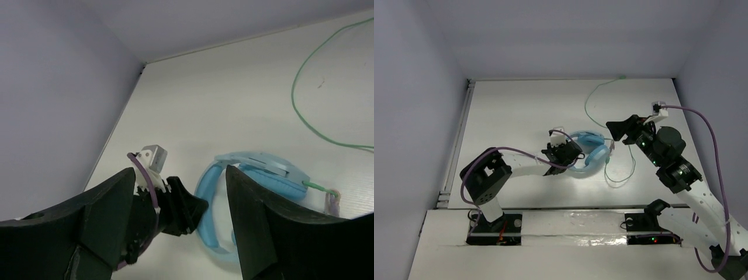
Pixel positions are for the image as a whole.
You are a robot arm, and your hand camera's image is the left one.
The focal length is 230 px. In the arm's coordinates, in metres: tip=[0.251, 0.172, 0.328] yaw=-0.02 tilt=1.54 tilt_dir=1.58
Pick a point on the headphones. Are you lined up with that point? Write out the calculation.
Headphones: pixel (263, 168)
Where the gripper would land if it went straight down: (296, 255)
Offset right in the image ≈ 0.002 m
Offset up in the image ≈ 0.108 m
Image right, in the arm's axes = (cos(yaw), sin(yaw)) = (cos(-0.02), sin(-0.02)) = (1.000, -0.020)
Image up, in the arm's axes = (-sin(yaw), cos(yaw)) = (0.020, 1.000)
Move = offset right × image right + offset up × image up = 0.002 × (1.000, -0.020) + 0.108 × (0.020, 1.000) = (0.004, 0.108) m
New position = tip + move = (0.251, 0.172) + (0.004, 0.108) = (0.255, 0.280) m
Length of the move = √(0.004² + 0.108²) = 0.108 m
Lined up (within 0.02 m)? 0.108 ≥ 0.02, so no
